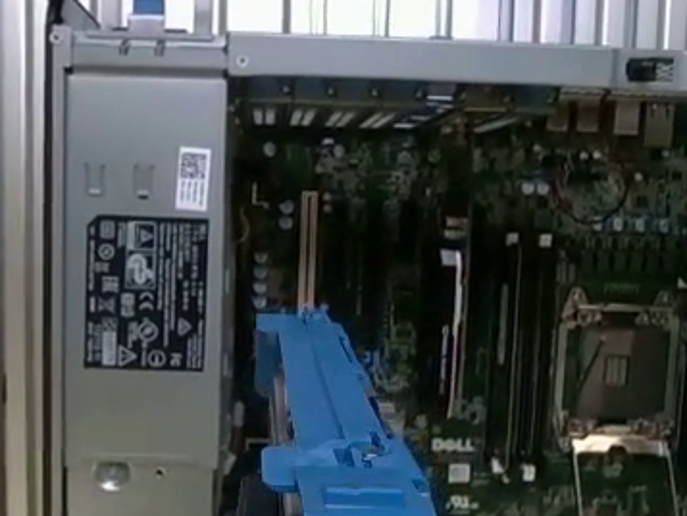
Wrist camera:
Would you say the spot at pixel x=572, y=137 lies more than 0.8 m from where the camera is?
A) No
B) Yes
A

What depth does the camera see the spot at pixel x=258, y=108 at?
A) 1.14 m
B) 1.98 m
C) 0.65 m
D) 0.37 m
D

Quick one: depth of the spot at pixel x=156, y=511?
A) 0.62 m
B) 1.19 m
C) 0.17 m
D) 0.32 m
D

